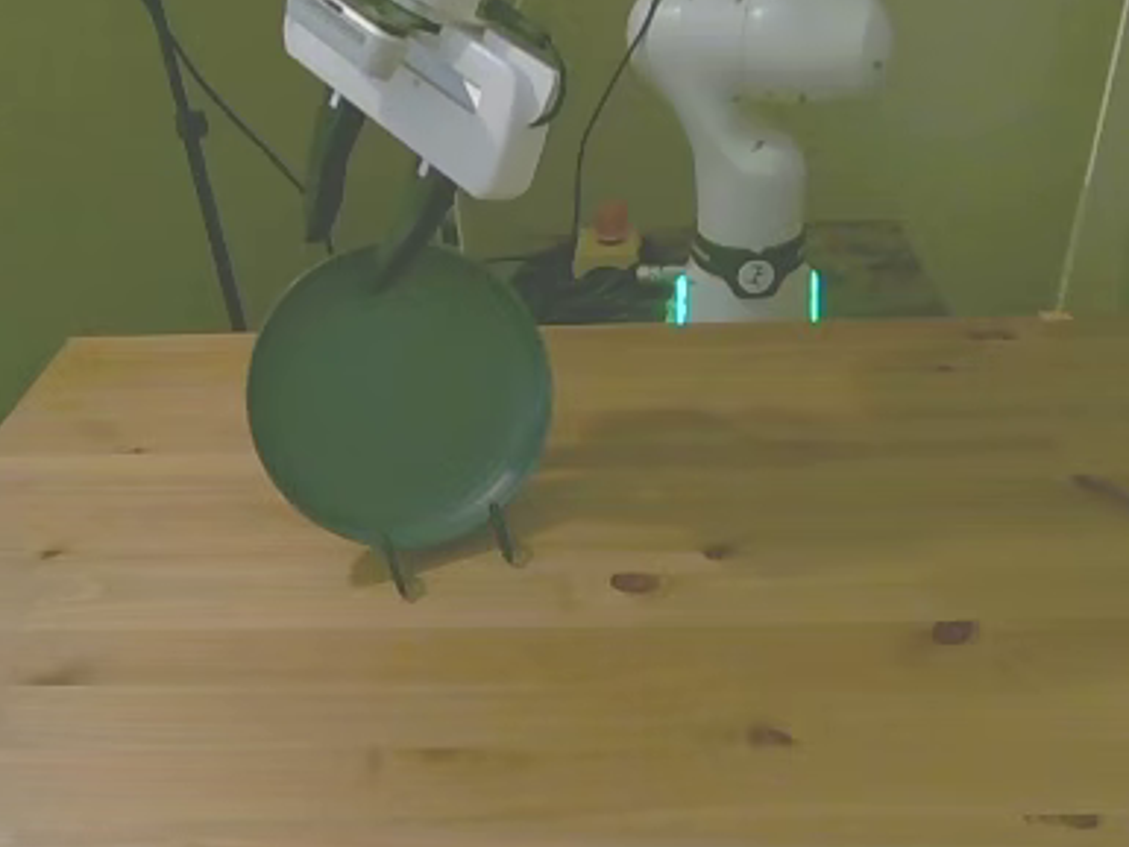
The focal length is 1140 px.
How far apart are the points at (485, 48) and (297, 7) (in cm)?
15.7
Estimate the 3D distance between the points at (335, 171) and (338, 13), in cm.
9.8
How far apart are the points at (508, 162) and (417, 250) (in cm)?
10.2
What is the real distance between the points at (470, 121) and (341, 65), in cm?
11.1
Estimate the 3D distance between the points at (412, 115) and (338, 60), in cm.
7.1
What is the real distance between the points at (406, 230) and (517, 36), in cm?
13.2
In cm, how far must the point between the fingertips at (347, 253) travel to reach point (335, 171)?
5.2
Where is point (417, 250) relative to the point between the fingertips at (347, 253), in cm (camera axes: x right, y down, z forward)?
4.9, 0.3, -3.1
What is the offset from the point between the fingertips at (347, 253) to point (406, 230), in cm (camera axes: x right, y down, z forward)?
4.5, -0.7, -5.1
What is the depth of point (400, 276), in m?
0.70
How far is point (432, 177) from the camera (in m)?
0.65
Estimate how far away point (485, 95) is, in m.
0.61
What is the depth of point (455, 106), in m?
0.62
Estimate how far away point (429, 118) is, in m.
0.64
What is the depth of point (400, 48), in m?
0.65
